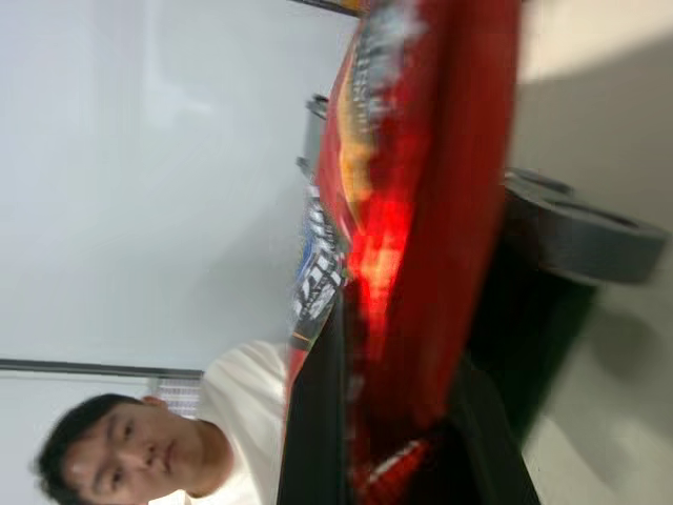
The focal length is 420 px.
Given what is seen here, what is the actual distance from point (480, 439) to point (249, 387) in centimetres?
86.3

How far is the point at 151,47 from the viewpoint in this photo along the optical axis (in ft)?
2.612

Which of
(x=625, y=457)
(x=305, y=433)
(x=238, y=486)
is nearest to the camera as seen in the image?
(x=305, y=433)

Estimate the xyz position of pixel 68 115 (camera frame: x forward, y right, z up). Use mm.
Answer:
(829, -544, 281)

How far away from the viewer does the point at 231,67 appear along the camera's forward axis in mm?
818

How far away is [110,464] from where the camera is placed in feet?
2.144

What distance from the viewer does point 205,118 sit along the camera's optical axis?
848mm

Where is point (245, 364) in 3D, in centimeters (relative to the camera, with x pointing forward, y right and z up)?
(88.5, -19.6, -23.8)

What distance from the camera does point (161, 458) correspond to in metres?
0.690

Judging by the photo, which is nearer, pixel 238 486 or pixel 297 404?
pixel 297 404

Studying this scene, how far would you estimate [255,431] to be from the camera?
2.666ft

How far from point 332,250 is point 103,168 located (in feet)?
3.018

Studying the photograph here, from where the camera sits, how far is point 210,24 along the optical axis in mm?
783

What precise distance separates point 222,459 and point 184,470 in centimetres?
8.2

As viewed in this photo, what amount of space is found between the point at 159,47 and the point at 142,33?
3.7 cm

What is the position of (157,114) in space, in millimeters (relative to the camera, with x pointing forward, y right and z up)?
(839, -367, 285)

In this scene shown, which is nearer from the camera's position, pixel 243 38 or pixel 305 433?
pixel 305 433

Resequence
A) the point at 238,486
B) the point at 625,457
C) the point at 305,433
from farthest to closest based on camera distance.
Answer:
the point at 238,486 > the point at 625,457 > the point at 305,433

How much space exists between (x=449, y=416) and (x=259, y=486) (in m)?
0.822

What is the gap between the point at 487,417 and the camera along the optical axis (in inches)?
2.52

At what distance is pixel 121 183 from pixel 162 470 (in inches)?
22.66

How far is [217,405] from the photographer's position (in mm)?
851

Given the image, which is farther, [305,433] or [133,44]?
[133,44]
